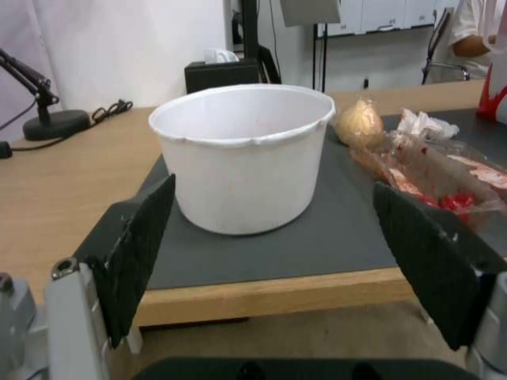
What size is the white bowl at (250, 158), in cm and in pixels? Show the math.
Physical size ≈ 17.6 cm
Edge pixels: (168, 168), (321, 150)
Size in pixels = √((321 - 168)² + (168 - 150)²) = 154 px
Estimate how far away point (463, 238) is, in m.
0.083
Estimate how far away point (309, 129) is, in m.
0.257
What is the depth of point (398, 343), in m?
1.070
